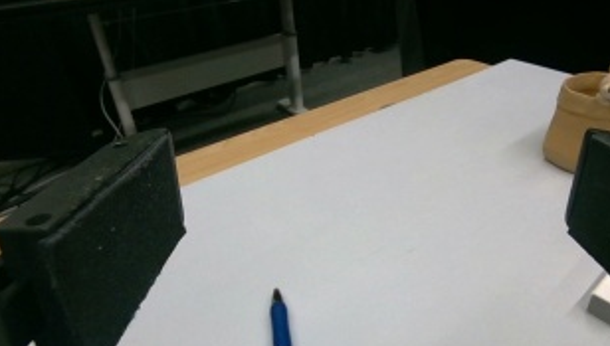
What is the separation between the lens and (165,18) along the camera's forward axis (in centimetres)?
195.0

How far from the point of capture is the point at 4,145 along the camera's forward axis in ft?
5.62

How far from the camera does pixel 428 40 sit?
151.1 centimetres

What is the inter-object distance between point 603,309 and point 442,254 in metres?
0.11

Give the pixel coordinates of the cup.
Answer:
[587,121]

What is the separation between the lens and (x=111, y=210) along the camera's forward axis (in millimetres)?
74

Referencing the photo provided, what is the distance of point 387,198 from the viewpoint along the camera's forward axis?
39.5cm

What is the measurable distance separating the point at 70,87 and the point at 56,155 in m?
0.30

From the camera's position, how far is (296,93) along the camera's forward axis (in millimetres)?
2029

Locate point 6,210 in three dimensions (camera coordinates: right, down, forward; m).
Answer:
(-1.024, 0.129, 1.580)

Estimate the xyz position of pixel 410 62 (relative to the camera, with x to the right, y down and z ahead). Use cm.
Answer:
(41.8, -43.6, 164.9)

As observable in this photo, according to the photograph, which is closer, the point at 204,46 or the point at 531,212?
the point at 531,212

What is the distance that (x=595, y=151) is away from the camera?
84mm

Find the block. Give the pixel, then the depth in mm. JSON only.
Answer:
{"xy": [609, 301], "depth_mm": 249}

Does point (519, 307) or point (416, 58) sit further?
point (416, 58)

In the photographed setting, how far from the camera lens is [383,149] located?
0.47 m

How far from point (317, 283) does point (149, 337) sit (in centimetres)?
11.6

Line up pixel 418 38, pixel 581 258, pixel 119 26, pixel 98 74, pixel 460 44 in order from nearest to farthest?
1. pixel 581 258
2. pixel 460 44
3. pixel 418 38
4. pixel 98 74
5. pixel 119 26

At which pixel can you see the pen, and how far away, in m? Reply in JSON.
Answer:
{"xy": [282, 343], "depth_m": 0.267}

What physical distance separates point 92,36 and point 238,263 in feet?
5.09
